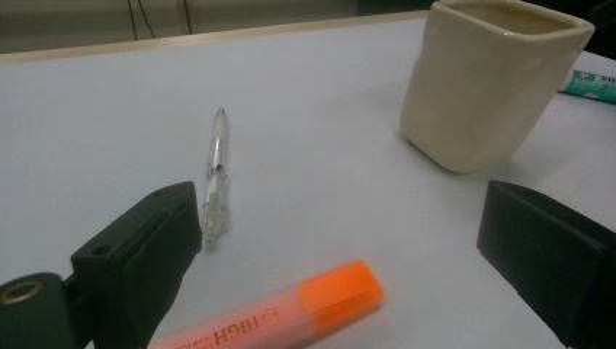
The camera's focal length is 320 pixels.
[INFO] the orange highlighter at (291, 313) to pixel (143, 73) dist (centimetres): 31.2
[INFO] measured depth of pixel (500, 319) (centimetres): 16.6
[INFO] greater camera distance (pixel (240, 16), the orange highlighter at (291, 313)): pixel (240, 16)
[INFO] pixel (567, 38) / pixel (217, 35) distance (centimetres): 45.7
[INFO] d(pixel (500, 319), pixel (240, 16)) (centimetres): 162.3
[INFO] Euclidean distance pixel (315, 16) to pixel (484, 320) (centimetres): 178.3
[INFO] further back: pixel (315, 16) or pixel (484, 320): pixel (315, 16)
[INFO] pixel (143, 73) vs pixel (217, 35) nearer: pixel (143, 73)
